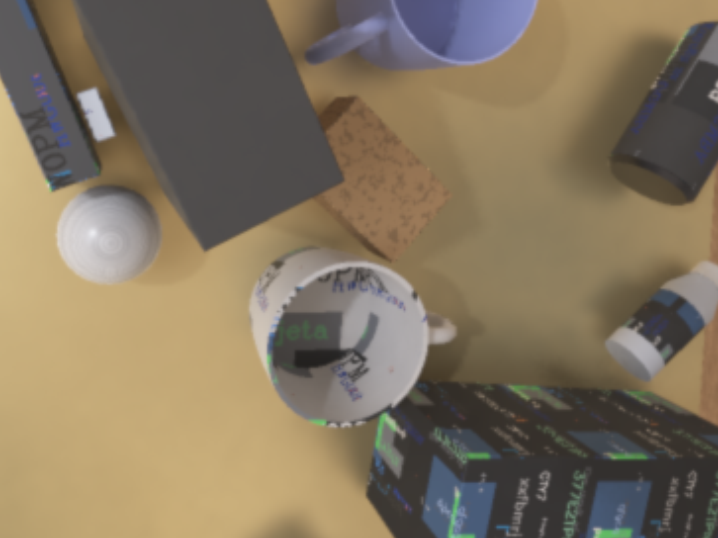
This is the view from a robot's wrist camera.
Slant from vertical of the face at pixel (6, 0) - 90°
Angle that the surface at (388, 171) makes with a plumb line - 90°
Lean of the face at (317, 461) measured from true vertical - 90°
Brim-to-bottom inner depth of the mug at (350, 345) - 7 centimeters
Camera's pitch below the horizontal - 66°
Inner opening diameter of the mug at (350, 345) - 9 centimeters
